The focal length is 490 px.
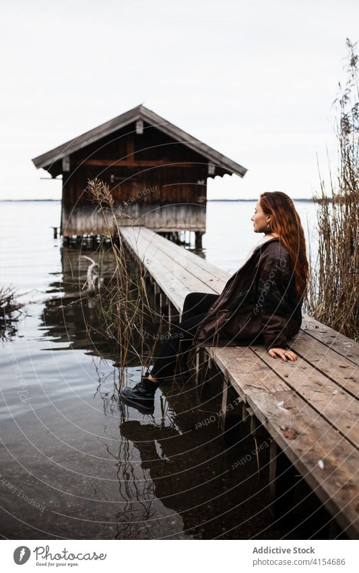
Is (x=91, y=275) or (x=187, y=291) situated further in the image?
(x=91, y=275)

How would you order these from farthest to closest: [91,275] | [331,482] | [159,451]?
[91,275]
[159,451]
[331,482]

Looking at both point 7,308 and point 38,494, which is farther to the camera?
point 7,308

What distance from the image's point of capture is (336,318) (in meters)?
4.43

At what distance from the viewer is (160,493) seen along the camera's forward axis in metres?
2.94

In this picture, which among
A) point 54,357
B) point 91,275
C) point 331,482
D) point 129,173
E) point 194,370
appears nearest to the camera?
point 331,482

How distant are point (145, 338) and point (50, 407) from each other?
7.27 feet

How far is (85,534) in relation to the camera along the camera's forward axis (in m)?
2.54

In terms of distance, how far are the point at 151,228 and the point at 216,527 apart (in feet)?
43.5

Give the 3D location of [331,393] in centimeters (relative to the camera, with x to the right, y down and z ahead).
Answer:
(77, 54, 248)

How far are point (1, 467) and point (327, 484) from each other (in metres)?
2.31

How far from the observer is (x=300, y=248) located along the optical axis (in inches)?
123

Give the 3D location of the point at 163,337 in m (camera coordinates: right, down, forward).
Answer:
(-0.20, 0.62, 6.05)

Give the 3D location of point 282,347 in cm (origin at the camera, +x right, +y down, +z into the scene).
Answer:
(65, 39, 309)

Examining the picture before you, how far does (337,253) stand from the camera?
462 centimetres

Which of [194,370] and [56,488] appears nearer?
[56,488]

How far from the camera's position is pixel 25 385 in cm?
469

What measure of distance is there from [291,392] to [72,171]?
13146mm

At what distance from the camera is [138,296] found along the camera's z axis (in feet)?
12.3

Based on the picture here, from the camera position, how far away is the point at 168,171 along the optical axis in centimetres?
1498

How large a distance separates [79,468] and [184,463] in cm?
69

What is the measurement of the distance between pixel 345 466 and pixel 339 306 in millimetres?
2929

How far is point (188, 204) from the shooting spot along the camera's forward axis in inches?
609
